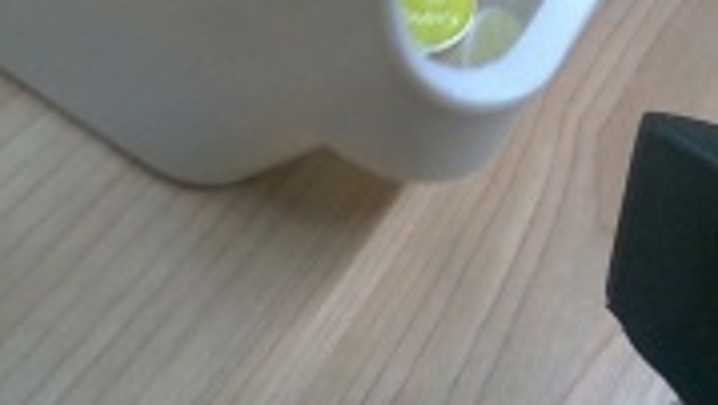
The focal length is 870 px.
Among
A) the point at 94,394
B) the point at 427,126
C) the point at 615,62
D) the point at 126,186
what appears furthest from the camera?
the point at 615,62

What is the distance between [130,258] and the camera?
0.15 m

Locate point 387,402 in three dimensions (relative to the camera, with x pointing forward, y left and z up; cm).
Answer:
(14.7, -0.4, -3.2)

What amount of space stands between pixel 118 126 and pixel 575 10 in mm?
81

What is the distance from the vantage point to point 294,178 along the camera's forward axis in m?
0.17

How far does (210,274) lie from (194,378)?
19 mm

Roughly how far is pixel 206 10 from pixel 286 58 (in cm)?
1.4

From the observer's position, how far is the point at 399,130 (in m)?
0.12

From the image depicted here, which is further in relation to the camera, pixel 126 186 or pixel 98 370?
pixel 126 186

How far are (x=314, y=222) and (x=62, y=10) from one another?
6.0 centimetres

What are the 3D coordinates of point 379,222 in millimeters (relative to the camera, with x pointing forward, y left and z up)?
(165, -3, -4)

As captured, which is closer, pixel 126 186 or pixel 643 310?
pixel 643 310

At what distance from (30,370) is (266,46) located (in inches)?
2.62

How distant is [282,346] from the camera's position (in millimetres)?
148

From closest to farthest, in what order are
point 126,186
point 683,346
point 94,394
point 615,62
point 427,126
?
point 683,346 < point 427,126 < point 94,394 < point 126,186 < point 615,62

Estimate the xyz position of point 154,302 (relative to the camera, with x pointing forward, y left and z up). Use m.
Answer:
(0.148, 0.035, -0.017)

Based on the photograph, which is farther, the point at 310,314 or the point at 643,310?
the point at 310,314

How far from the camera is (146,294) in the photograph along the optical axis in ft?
0.49

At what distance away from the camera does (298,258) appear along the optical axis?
0.518 ft

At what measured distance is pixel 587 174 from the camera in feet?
0.59

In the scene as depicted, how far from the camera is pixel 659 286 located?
3.46 inches

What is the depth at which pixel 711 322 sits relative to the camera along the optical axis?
82 mm
